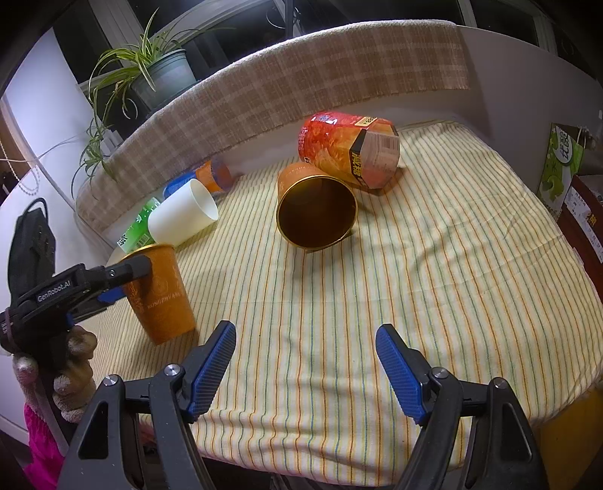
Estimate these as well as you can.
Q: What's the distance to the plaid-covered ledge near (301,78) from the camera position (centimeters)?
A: 26.6 cm
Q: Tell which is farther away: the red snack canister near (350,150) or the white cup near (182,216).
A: The white cup
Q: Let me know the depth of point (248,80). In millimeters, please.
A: 265 mm
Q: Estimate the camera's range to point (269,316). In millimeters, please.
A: 201 mm
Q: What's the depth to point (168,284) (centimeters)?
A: 18.7 cm
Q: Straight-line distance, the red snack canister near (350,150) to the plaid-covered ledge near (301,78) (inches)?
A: 7.1 in
